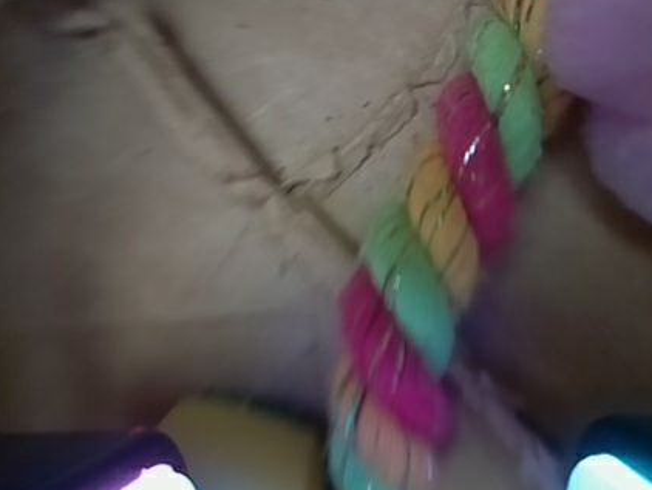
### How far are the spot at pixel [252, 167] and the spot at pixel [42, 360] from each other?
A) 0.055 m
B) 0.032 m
A)

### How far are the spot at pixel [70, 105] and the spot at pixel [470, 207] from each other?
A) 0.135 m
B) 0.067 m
B)

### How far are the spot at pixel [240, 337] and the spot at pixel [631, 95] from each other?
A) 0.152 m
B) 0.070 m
B)

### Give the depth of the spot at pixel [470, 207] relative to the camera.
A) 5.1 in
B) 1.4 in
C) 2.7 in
C)

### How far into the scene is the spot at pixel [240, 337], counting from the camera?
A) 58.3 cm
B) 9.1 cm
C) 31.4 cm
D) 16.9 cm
B)

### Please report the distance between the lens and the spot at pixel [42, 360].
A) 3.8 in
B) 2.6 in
A)

